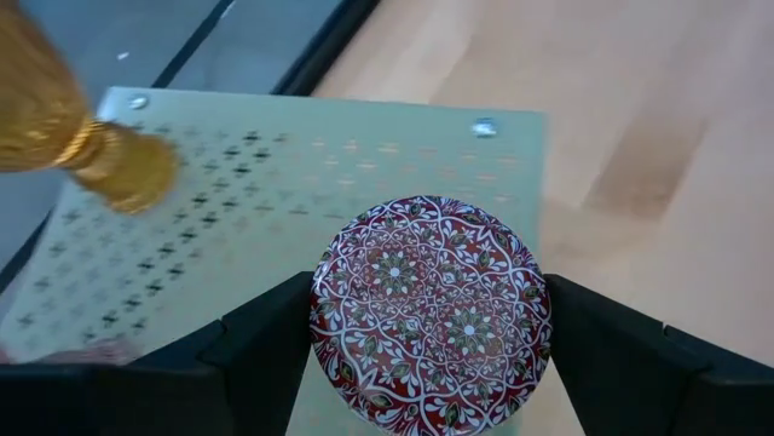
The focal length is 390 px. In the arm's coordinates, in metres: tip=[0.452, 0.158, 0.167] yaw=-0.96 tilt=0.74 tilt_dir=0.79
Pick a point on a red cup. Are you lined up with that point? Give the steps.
Red cup: at (431, 316)
Spot straight below the gripper: (426, 290)
Error right in the image ≈ 0.001 m
Error up in the image ≈ -0.009 m
Image right, in the arm's axes = (cos(yaw), sin(yaw)) = (cos(-0.96), sin(-0.96)) = (0.574, -0.819)
Image up, in the arm's axes = (-sin(yaw), cos(yaw)) = (0.819, 0.574)
Move = error right × image right + error up × image up = 0.001 × (0.574, -0.819) + (-0.009) × (0.819, 0.574) = (-0.007, -0.006) m
Goal = tip + move = (0.452, 0.158) + (-0.007, -0.006) = (0.445, 0.152) m
Distance to move = √((-0.007)² + (-0.006)²) = 0.009 m
Lined up (within 0.02 m)? 0.009 < 0.02, so yes
